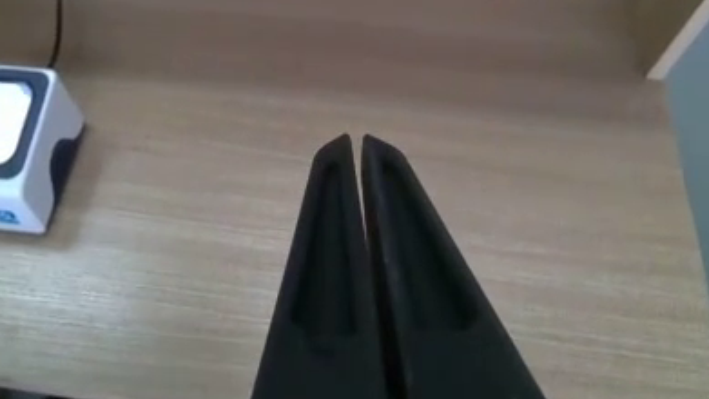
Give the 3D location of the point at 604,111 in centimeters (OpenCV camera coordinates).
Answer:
(21.6, -7.7, 53.0)

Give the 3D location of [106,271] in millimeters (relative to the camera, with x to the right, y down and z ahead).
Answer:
(-177, 51, 409)

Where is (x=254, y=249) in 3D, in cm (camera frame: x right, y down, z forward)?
(-7.3, 3.6, 43.2)

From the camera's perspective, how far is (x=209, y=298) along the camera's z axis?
1.345 feet

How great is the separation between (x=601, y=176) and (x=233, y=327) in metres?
0.318

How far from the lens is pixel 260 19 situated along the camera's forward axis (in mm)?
543

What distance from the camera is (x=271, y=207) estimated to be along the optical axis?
45.1 centimetres

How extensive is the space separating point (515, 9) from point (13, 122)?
0.455 meters

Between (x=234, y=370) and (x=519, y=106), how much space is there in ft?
1.071

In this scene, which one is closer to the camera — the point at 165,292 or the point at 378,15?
the point at 165,292

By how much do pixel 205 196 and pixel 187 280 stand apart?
69 mm

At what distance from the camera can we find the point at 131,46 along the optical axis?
0.511m

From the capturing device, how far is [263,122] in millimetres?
487

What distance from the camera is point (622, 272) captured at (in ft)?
1.514

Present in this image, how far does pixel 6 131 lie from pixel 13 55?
13.6 cm

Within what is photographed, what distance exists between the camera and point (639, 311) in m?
0.449

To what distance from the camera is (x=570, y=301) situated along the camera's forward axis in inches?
17.56

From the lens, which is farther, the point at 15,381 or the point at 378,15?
the point at 378,15

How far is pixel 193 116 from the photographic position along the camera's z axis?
482 millimetres

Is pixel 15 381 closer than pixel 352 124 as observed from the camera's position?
Yes

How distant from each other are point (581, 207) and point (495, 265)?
0.092m
